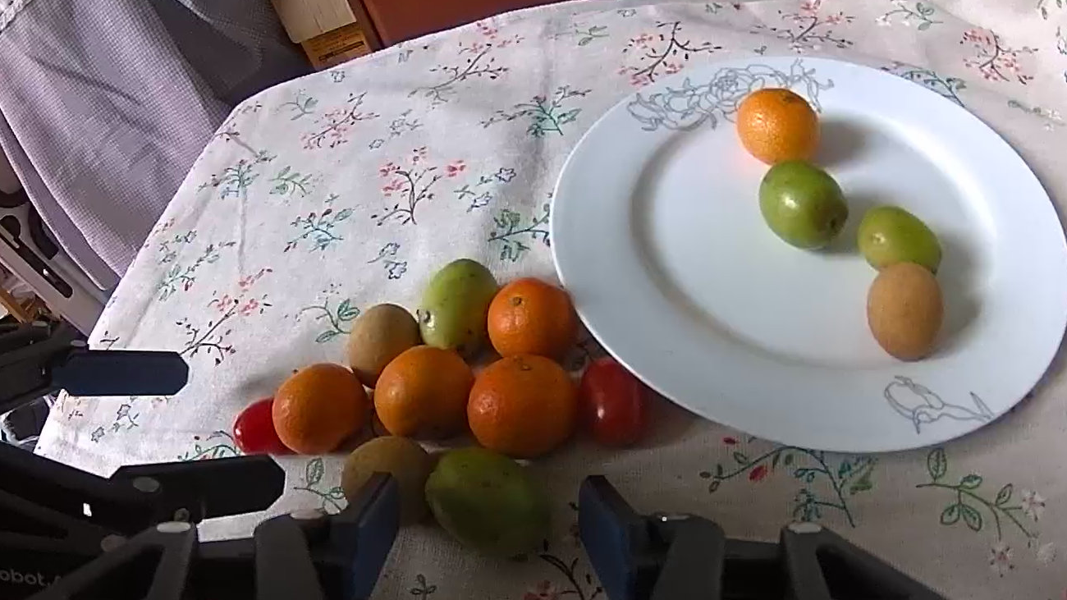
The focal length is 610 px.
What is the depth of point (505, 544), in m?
0.15
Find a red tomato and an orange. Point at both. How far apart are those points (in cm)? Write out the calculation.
Red tomato: pixel (615, 409), depth ~ 16.9 cm
Orange: pixel (524, 398), depth ~ 17.0 cm
Offset across the image ~ 2.6 cm
Depth offset = 17.0 - 16.9 = 0.1 cm
Straight-line distance = sqrt(offset across the image**2 + depth offset**2) = sqrt(2.6**2 + 0.1**2) = 2.6 cm
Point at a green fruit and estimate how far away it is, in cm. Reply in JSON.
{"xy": [802, 201], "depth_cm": 17.6}
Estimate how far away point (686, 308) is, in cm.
19.0
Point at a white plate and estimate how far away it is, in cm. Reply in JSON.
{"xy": [747, 327], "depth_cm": 18.1}
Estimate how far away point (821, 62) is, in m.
0.23
